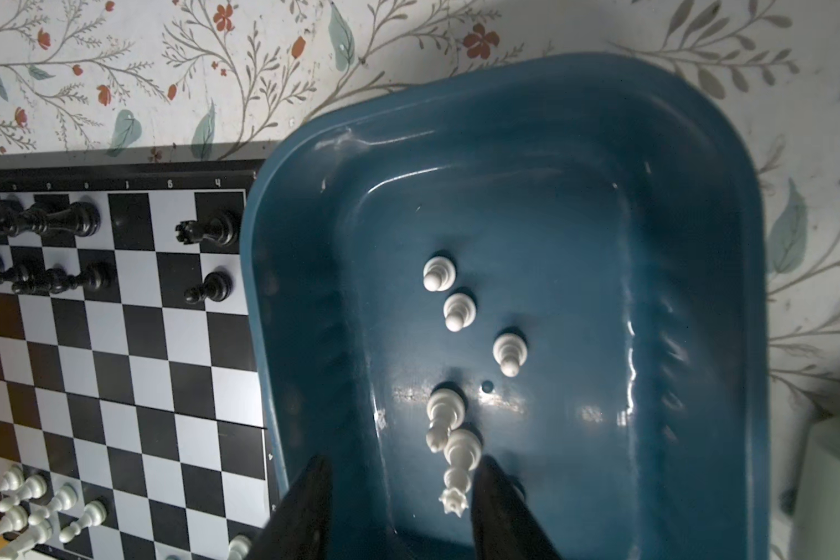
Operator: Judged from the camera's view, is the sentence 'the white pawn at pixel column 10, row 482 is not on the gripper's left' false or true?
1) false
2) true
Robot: 1
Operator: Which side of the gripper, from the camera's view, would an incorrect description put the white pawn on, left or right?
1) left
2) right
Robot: 2
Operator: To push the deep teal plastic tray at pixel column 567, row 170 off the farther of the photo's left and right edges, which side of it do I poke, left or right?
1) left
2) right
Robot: 2
